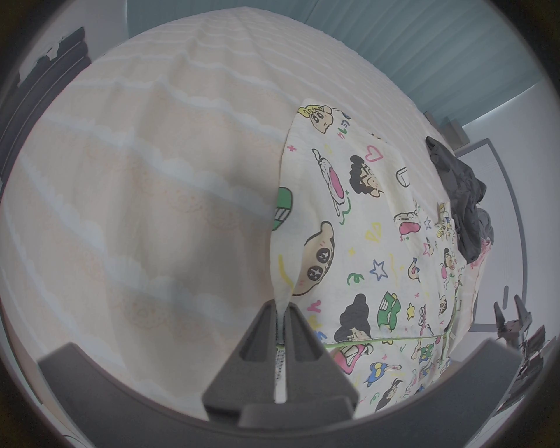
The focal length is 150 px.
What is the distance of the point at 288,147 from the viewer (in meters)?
0.125

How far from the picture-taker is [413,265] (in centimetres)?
15.2

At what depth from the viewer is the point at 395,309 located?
0.129m

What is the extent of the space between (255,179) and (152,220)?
7.7 cm

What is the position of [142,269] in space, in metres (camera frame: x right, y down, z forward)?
(-0.084, 0.028, 0.071)

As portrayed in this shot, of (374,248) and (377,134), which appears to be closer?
(374,248)

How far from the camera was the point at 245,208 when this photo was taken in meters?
0.103

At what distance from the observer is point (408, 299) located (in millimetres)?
139

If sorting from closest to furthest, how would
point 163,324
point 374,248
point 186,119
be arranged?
point 163,324 → point 186,119 → point 374,248

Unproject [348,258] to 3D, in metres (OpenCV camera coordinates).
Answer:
(0.058, 0.029, 0.119)

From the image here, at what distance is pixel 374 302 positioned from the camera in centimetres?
12.1

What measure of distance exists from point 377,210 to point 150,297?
8.12 inches

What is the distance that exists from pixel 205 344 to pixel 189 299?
0.032 metres

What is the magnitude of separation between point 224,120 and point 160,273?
0.425 feet

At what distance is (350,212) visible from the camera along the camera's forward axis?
0.430 feet

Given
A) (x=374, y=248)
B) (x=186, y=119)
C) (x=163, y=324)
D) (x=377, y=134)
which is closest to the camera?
(x=163, y=324)

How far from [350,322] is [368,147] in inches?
7.28

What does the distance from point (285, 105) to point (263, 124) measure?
5.0 cm

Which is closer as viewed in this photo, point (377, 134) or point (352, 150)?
point (352, 150)

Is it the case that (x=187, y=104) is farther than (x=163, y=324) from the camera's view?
Yes

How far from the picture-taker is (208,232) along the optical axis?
9.2cm

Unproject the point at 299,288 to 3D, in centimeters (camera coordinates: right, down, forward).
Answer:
(1.4, 4.4, 9.9)

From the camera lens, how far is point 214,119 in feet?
0.364
